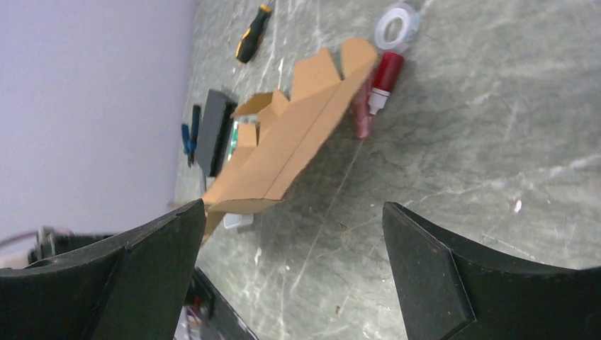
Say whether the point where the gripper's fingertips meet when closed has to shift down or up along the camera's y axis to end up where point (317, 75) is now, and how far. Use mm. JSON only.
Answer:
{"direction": "up", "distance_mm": 107}

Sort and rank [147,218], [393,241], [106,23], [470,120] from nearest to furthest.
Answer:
[393,241], [470,120], [106,23], [147,218]

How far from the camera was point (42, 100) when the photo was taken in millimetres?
695

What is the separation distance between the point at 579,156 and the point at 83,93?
91.4cm

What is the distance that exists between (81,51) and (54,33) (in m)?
0.058

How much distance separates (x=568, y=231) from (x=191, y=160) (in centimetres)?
70.7

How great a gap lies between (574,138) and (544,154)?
0.70 inches

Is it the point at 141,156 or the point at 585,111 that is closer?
the point at 585,111

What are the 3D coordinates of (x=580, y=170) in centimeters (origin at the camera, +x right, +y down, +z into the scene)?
(16.8, 0.1, 18.7)

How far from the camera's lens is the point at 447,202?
25.1 cm

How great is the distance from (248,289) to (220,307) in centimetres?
12.3

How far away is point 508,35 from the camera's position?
224 millimetres

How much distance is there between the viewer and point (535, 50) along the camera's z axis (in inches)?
8.25

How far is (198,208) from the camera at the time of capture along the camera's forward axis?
13.9cm

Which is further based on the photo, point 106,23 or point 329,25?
point 106,23

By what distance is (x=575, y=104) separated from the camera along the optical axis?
0.627ft

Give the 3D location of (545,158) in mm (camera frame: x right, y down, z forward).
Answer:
(158, -7, 201)

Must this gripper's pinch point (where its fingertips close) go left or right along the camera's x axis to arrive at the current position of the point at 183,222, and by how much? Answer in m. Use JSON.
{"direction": "left", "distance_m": 0.043}

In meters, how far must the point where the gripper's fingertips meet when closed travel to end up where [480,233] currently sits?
0.162

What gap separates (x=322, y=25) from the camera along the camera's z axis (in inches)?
15.59

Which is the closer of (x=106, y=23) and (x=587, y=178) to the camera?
(x=587, y=178)

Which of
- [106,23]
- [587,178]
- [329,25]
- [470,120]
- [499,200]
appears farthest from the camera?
[106,23]

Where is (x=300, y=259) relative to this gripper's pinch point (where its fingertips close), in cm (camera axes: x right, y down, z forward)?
(-0.2, 10.0, 25.1)

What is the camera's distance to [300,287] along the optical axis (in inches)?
15.54

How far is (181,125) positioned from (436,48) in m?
0.781

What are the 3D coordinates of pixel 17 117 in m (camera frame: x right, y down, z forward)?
(-0.639, -0.114, 0.673)

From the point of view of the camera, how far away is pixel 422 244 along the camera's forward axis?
9.8cm
